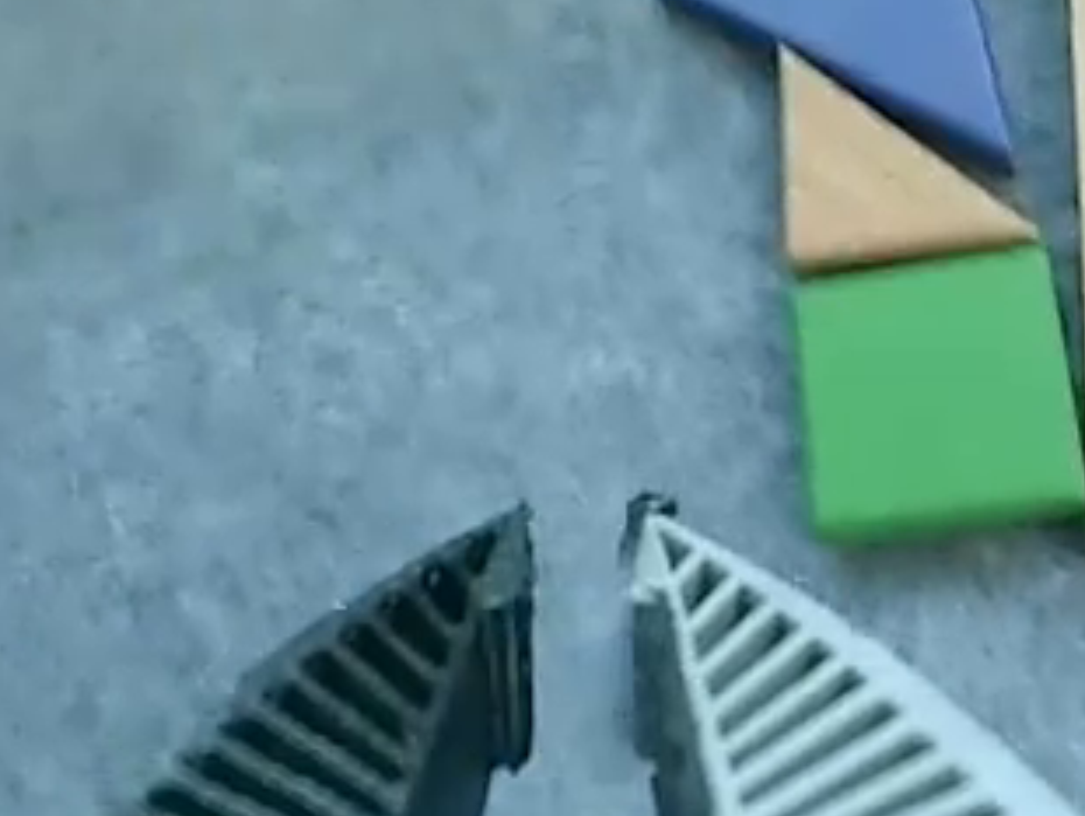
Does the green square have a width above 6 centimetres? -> no
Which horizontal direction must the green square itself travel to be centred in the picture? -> left
